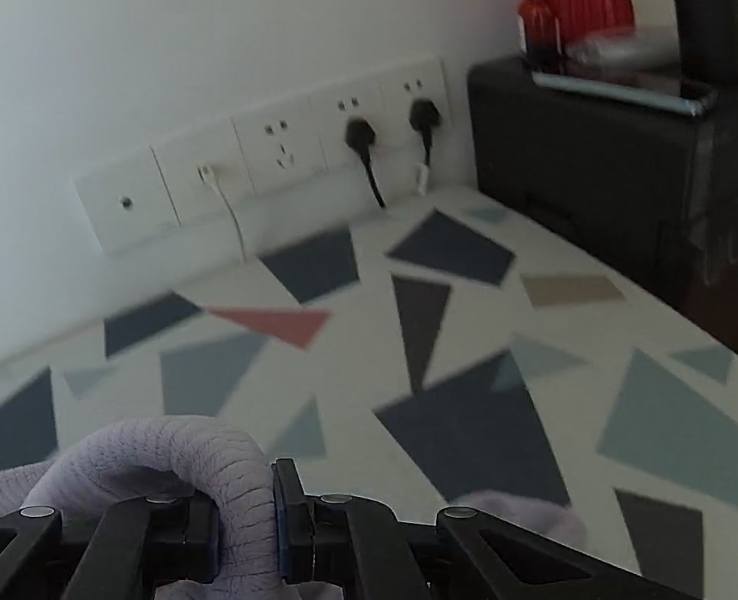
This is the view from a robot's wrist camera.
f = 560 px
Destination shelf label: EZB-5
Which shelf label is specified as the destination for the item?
The specified destination shelf label is EZB-5.
how far is it the black box near 626,186 to the point at 611,354
A rough figure will do.
The estimated distance from the point at 611,354 to the black box near 626,186 is 6 inches.
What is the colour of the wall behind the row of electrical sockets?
White
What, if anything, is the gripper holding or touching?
The gripper is holding a pale lilac, ribbed piece of soft fabric.
Distance of the point at 489,18 from the lens? A rough figure will do.
The point at 489,18 is at a depth of 25 inches.
Compare the black box near 626,186 with the spot near 244,505: which one is closer to the camera?
Of the black box near 626,186 and the spot near 244,505, the one in front from the camera's view is the spot near 244,505.
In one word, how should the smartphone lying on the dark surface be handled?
Carefully
